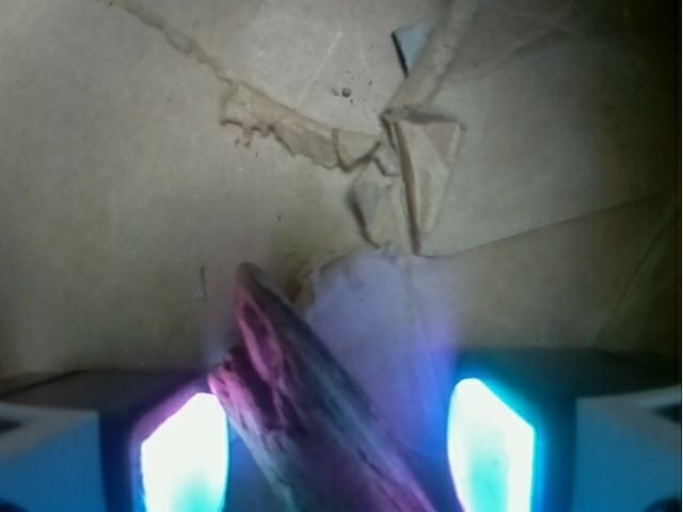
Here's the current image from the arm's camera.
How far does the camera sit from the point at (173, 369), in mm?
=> 61
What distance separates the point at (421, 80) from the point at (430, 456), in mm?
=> 64
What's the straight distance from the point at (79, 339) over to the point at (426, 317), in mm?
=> 61
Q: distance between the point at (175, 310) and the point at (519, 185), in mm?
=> 62
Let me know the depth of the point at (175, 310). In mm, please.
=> 60
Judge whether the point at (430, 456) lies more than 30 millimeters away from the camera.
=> yes
